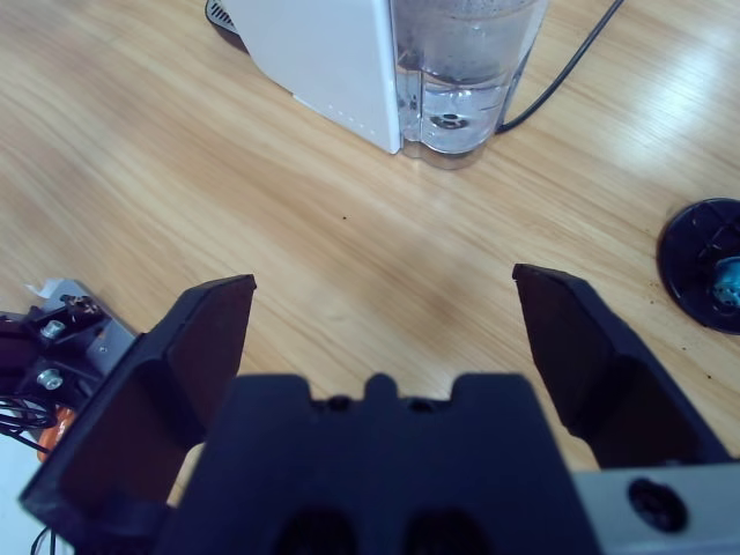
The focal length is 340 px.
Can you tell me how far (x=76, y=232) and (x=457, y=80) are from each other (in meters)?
0.381

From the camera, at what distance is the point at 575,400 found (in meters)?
0.085

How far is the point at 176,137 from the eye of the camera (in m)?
0.350

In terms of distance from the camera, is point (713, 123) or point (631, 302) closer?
point (631, 302)

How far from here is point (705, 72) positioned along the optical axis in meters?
0.302

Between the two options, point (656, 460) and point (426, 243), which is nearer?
point (656, 460)

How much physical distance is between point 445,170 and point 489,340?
156 mm

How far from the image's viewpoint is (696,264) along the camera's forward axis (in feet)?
0.866

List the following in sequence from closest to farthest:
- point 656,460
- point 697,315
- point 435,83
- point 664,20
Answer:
point 656,460 → point 435,83 → point 697,315 → point 664,20

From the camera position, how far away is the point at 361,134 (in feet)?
1.043

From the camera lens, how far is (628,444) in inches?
2.87

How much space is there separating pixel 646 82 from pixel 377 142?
253 mm

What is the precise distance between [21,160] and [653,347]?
652mm

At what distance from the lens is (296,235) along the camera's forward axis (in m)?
0.314

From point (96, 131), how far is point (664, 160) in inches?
21.99

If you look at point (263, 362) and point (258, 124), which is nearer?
point (263, 362)

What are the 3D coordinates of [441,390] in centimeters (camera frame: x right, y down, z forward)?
(4.9, 7.7, 27.3)

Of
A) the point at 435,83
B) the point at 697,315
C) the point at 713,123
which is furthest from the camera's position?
the point at 713,123

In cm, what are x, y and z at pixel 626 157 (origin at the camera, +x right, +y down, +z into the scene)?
(21.4, -11.8, 29.6)

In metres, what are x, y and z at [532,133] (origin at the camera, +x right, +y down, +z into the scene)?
(0.138, -0.145, 0.310)

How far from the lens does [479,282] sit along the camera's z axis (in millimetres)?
288

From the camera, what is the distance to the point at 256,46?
12.06 inches

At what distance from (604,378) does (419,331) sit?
0.691ft
